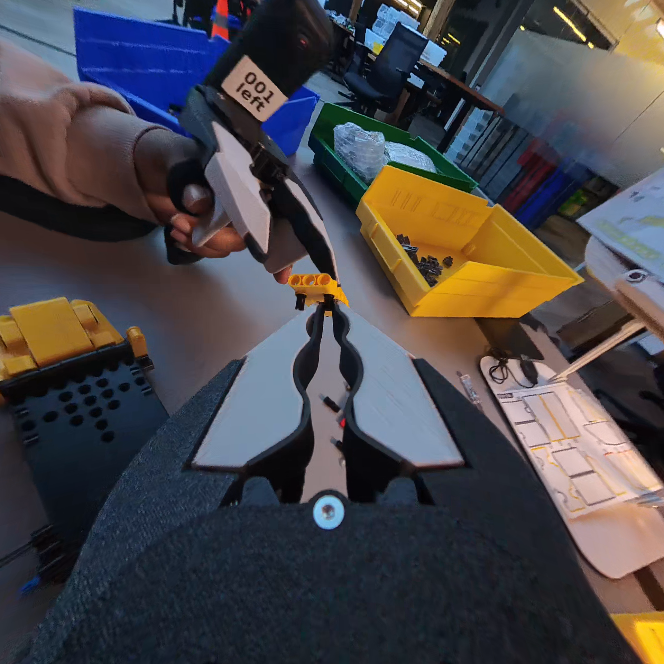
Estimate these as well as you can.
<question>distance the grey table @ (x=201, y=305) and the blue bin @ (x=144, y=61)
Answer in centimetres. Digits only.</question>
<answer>41.2</answer>
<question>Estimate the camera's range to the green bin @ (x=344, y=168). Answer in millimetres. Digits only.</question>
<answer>482</answer>
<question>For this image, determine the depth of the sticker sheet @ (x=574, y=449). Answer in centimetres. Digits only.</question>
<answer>30.7</answer>
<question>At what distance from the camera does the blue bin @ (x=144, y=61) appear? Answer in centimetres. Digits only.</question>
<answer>39.2</answer>
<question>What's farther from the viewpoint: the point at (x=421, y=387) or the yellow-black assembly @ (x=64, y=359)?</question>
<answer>yellow-black assembly @ (x=64, y=359)</answer>
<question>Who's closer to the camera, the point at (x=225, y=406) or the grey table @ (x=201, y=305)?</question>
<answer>point at (x=225, y=406)</answer>
